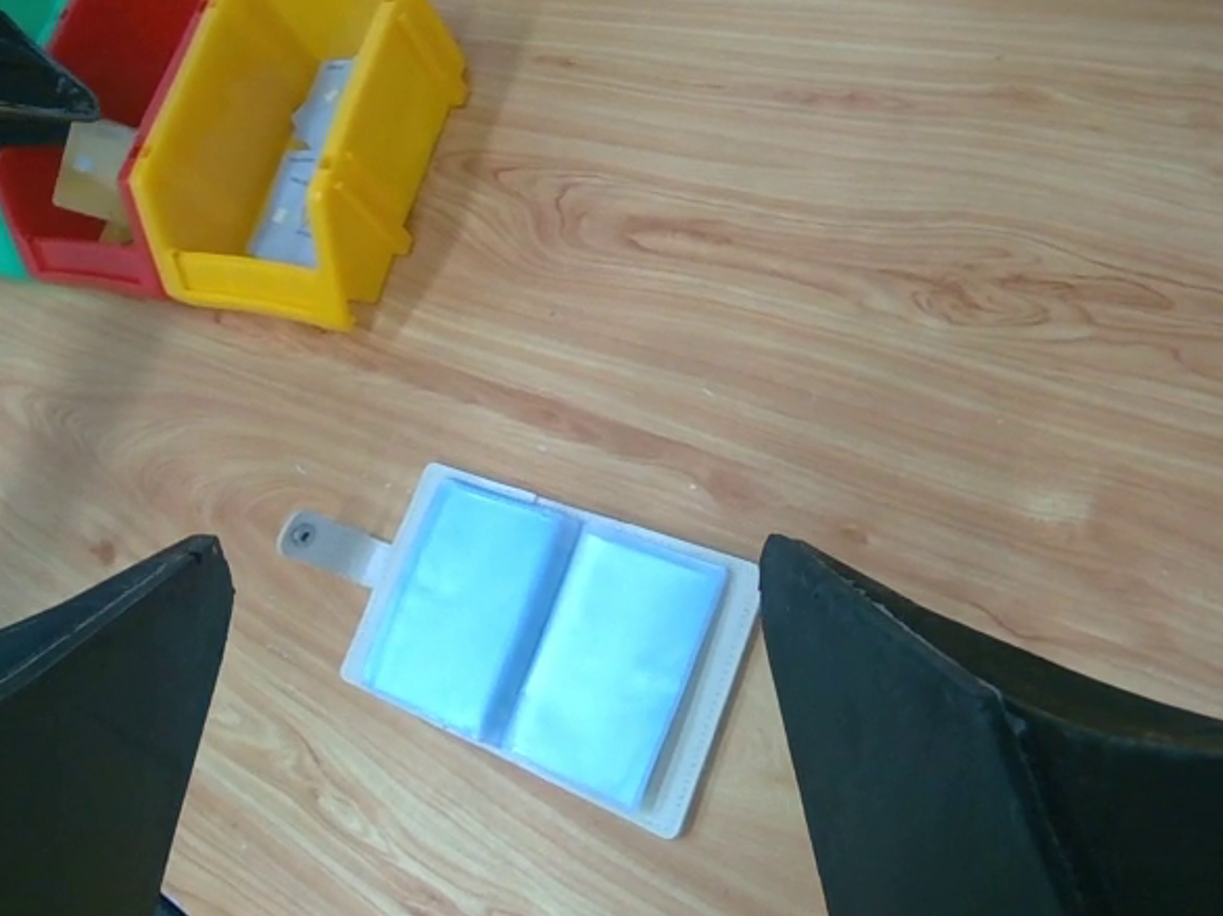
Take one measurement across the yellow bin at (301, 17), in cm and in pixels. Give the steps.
True size ≈ 13.4 cm
Edge pixels: (171, 83), (423, 179)
Apparent size = √((423 - 171)² + (179 - 83)²) = 270 px
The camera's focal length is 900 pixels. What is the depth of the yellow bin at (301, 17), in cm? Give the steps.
Depth = focal length · true size / apparent size = 900 · 13.4 / 270 = 44.7 cm
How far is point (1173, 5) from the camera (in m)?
0.341
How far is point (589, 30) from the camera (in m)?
0.455
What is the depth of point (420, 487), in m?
0.408
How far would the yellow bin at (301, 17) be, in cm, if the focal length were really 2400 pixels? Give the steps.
Depth = focal length · true size / apparent size = 2400 · 13.4 / 270 = 119.1 cm
